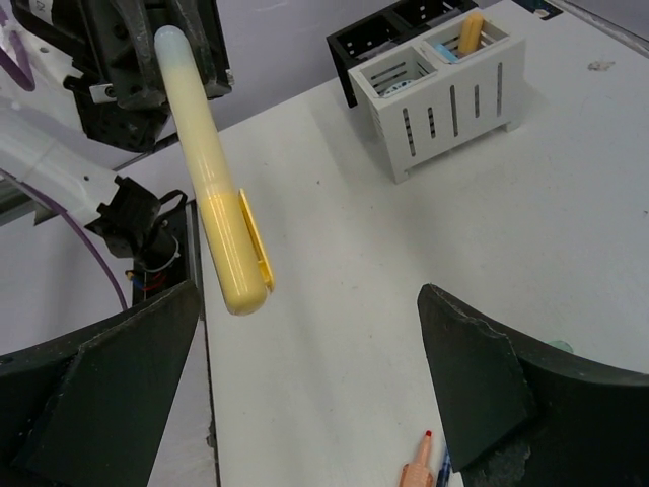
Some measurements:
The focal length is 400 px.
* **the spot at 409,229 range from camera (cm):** 51.3
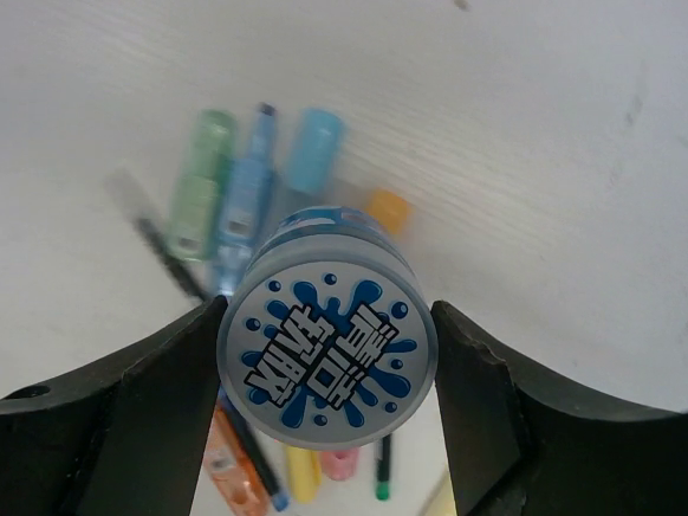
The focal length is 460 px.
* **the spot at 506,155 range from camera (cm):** 25.9
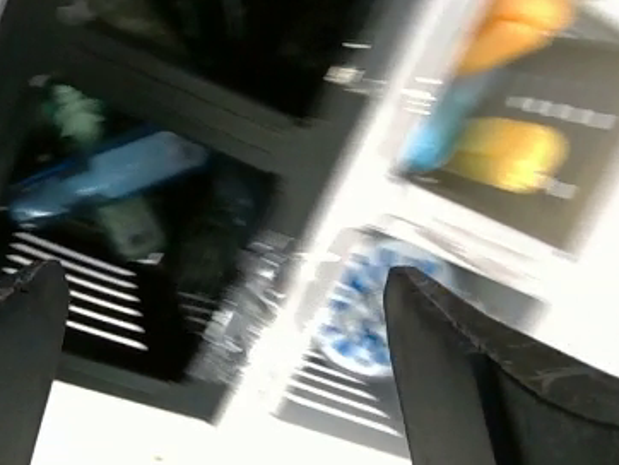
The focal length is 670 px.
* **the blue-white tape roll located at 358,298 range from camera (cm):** 26.7
